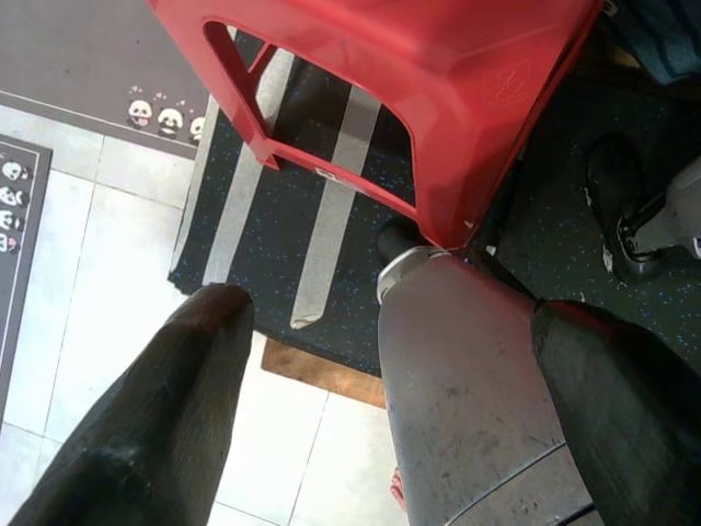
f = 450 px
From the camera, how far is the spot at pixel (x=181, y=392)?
Around 6.1 centimetres.
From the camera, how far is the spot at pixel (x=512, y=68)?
Around 20.8 centimetres.
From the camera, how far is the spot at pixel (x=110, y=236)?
Around 81.3 centimetres.
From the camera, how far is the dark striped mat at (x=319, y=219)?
Around 64.5 centimetres.
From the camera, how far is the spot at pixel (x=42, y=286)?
Around 85.5 centimetres.
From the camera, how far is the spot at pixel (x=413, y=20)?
Around 19.4 centimetres.
